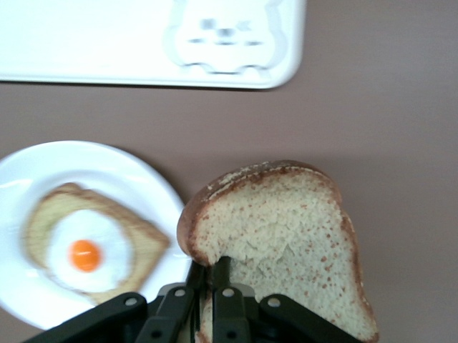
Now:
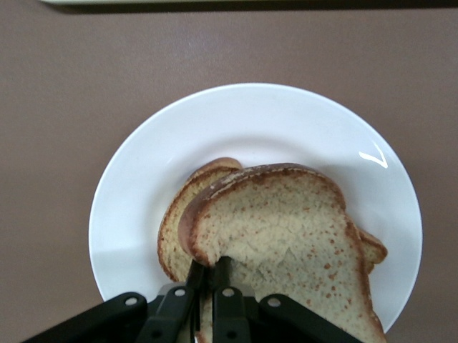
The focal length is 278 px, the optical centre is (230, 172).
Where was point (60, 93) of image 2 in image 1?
out of view
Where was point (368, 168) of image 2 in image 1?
[152, 193]
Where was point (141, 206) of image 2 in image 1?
[5, 216]
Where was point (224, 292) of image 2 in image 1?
on the gripper
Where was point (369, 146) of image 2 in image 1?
[149, 179]
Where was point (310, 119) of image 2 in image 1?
[112, 162]
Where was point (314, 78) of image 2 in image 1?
[128, 131]
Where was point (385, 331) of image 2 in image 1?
hidden
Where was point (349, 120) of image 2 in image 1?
[134, 164]
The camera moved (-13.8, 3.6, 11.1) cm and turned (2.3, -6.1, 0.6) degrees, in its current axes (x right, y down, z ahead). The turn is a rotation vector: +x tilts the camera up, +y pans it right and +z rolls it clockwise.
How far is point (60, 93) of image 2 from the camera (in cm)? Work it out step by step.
Same point in image 1: out of view, so can't triangulate
Estimated depth ≈ 20.6 cm
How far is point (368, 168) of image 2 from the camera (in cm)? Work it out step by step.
Same point in image 1: (152, 193)
Lens distortion: small
Without the rotation = (152, 193) rotated by (-2.3, 6.1, -0.6) degrees = (183, 204)
Disparity in x = 183 - 368 = -185 px
Pixels from centre = 183 - 230 = -47 px
Depth = (focal length × move right - pixels from centre × move ahead) / disparity = (278 × (-13.8) - (-47) × 11.1) / (-185) = (-3836.4 - (-521.7)) / (-185) = -3314.7 / (-185) = 17.9 cm
